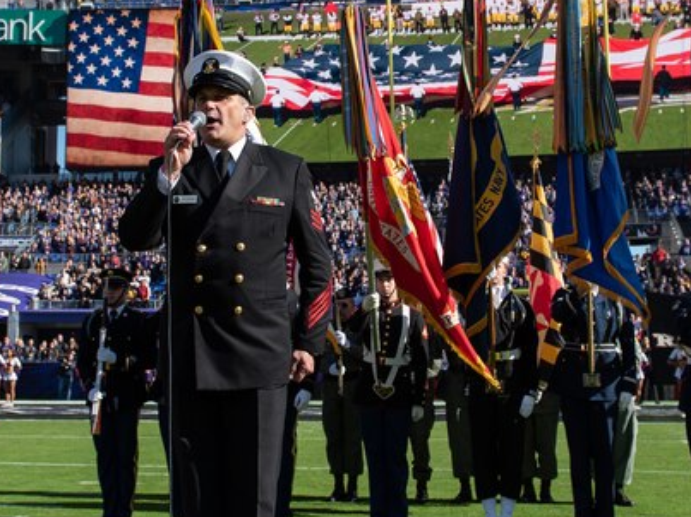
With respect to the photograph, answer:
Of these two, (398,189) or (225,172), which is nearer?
(225,172)

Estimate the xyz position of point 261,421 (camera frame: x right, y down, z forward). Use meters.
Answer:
(-0.34, 0.66, 4.61)

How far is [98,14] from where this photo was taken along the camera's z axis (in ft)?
47.3

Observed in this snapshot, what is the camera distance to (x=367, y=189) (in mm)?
11135

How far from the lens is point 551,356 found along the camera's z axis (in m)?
9.63

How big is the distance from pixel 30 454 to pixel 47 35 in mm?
39693

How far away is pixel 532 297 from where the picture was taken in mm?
12898

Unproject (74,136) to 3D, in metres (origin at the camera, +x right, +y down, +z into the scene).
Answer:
(-3.15, -1.42, 13.28)

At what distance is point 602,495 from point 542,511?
7.72 ft

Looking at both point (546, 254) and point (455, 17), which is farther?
point (455, 17)

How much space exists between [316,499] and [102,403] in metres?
3.39

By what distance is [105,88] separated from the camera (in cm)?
1413

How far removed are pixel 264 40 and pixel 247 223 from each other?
51.8 m

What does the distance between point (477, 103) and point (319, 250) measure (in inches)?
254

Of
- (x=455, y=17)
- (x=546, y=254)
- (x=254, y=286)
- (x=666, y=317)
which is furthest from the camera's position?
(x=455, y=17)

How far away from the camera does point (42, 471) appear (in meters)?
14.9

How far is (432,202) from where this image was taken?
1679 inches

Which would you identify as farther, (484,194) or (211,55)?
(484,194)

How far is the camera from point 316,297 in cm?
499

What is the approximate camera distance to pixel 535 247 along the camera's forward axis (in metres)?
13.0

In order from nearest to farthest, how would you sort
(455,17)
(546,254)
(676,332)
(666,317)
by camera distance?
(676,332), (546,254), (666,317), (455,17)

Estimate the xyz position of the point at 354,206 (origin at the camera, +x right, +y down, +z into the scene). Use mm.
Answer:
(312, -1917, 42026)

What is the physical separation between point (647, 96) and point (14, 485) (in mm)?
8291
